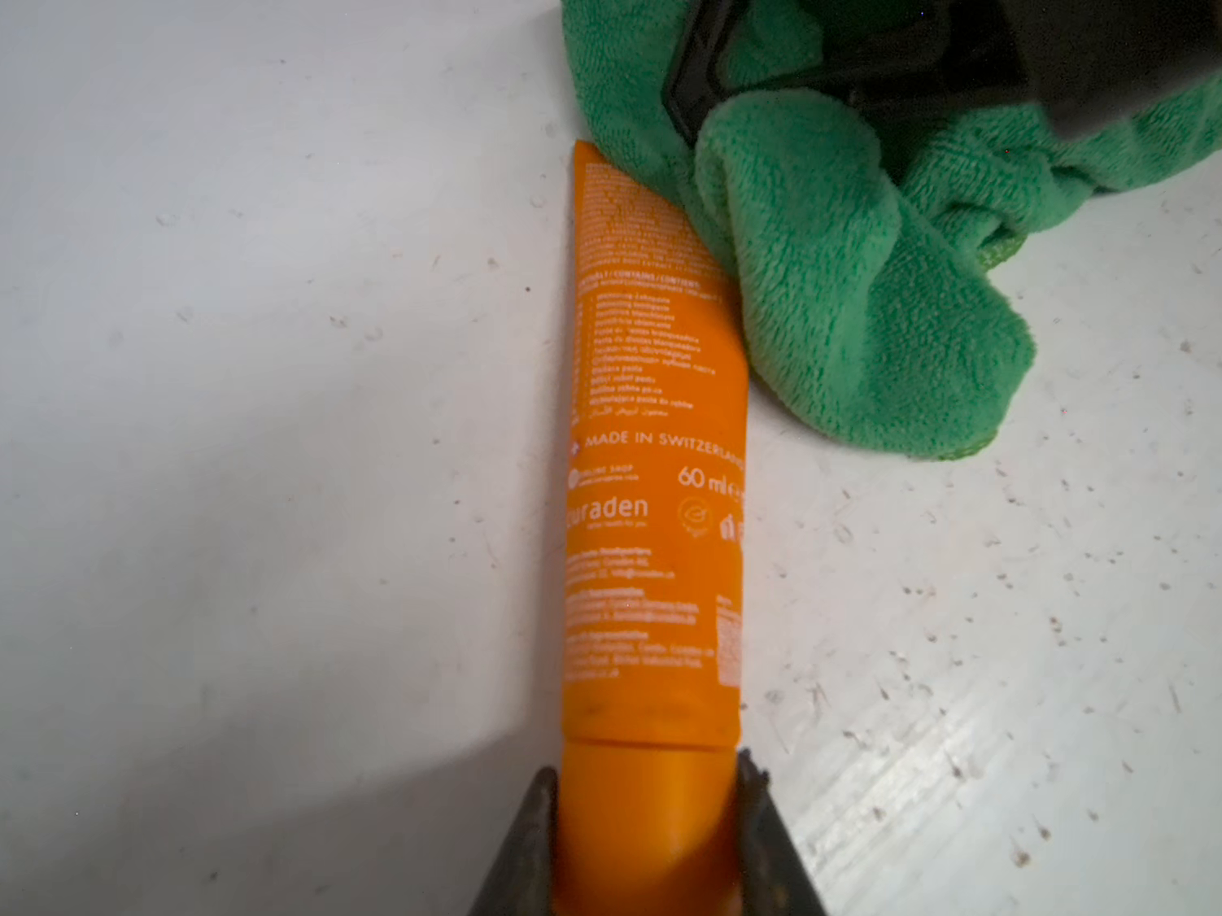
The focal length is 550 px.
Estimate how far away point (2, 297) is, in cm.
11.3
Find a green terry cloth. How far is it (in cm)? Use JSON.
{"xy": [861, 225], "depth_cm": 10.2}
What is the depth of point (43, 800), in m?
0.09
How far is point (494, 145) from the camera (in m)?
0.14
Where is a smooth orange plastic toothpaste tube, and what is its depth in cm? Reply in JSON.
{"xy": [656, 479], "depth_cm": 9.6}
